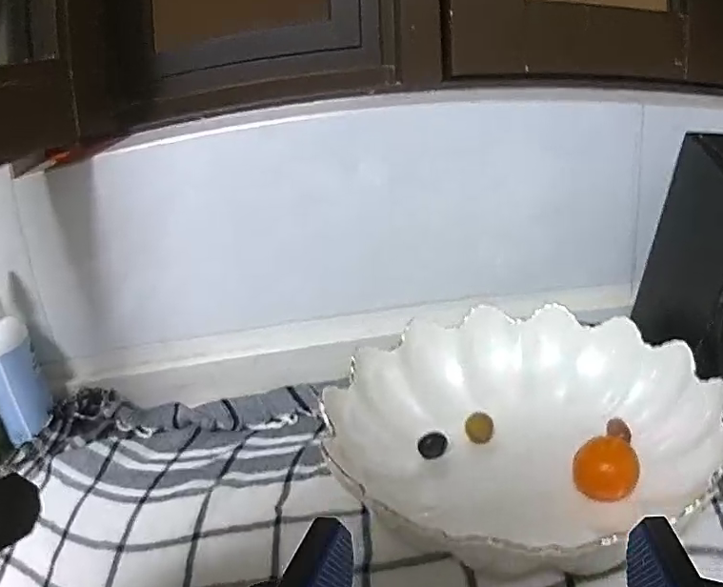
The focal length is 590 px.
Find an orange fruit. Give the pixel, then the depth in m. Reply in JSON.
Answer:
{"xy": [606, 465], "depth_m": 0.339}

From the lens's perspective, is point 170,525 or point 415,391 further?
point 415,391

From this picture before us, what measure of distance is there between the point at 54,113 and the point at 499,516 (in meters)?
0.459

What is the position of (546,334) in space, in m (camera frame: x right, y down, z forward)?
(0.157, 0.034, 0.484)

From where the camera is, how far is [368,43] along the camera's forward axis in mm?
596

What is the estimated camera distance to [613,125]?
1.624 ft

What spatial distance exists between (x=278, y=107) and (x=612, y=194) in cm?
32.6

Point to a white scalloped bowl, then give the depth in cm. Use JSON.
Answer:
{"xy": [377, 401], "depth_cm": 44.3}

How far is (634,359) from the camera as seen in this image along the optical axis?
0.433 meters

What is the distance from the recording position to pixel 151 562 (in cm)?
36.2

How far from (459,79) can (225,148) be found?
0.229 metres

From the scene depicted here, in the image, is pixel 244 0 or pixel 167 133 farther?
pixel 244 0

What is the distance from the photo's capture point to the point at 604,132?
0.498m

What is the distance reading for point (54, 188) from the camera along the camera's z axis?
1.587ft

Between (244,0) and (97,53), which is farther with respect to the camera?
(244,0)

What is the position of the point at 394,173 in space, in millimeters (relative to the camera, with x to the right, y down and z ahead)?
(26, -104, 505)

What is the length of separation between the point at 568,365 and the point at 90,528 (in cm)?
41.4

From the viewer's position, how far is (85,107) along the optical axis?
18.04 inches

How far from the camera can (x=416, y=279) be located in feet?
1.782
